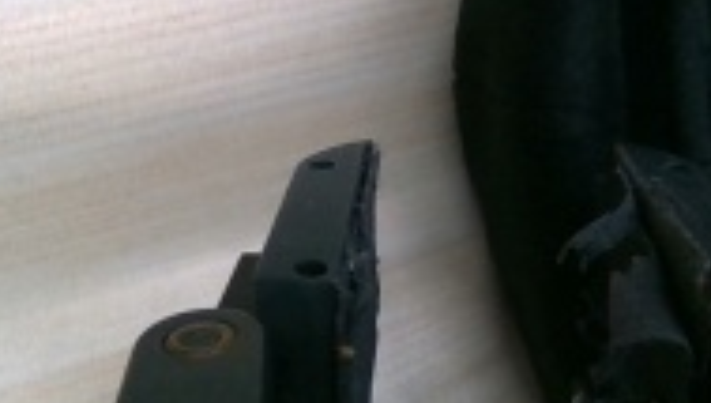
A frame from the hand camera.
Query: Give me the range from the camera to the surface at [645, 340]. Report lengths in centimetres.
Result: 7.9 centimetres
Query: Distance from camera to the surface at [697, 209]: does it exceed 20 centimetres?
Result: No
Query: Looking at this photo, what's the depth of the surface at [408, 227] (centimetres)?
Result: 15.6 centimetres
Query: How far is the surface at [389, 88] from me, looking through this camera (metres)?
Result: 0.154 metres
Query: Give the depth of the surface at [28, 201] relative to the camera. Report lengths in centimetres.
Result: 13.8 centimetres
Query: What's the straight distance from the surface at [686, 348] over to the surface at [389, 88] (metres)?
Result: 0.089 metres
